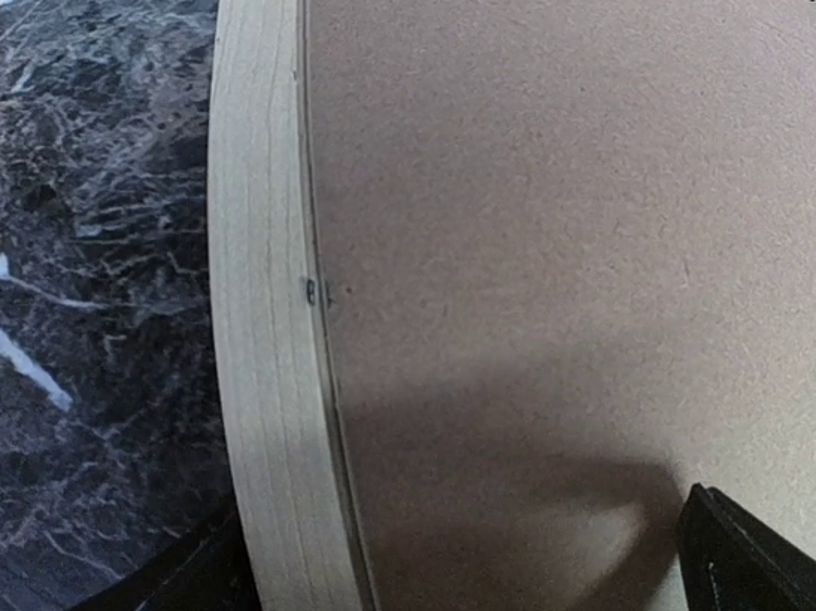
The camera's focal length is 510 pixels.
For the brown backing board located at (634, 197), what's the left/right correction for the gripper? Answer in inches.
The lateral offset of the brown backing board located at (634, 197) from the gripper fingertips is 1.5 in right.
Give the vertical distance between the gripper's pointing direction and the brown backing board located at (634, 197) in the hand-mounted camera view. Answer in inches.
Relative to where the jaws point in the wrist view, the brown backing board located at (634, 197) is 2.0 in up.
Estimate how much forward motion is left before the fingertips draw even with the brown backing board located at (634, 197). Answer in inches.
Along where the gripper points, the separation between its tips and the brown backing board located at (634, 197) is 2.1 in.
